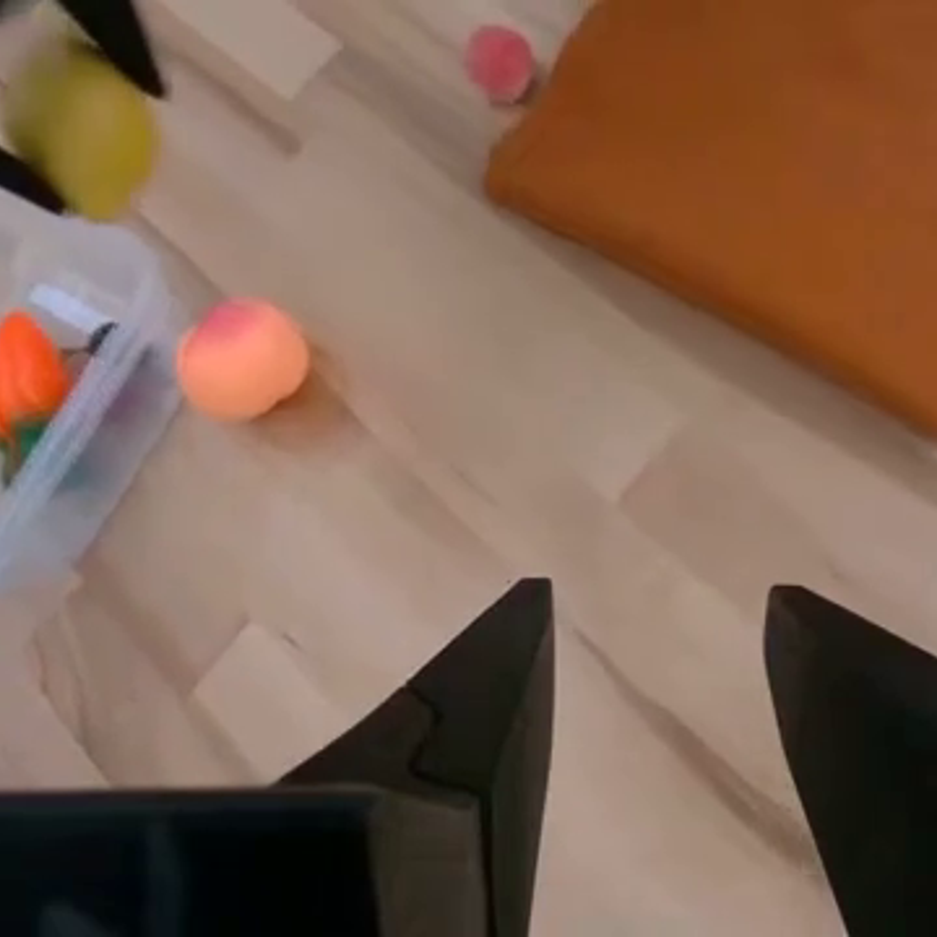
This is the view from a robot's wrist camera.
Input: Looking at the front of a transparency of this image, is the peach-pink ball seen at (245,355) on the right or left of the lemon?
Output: right
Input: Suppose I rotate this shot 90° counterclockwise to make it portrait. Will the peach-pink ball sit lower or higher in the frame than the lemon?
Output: higher
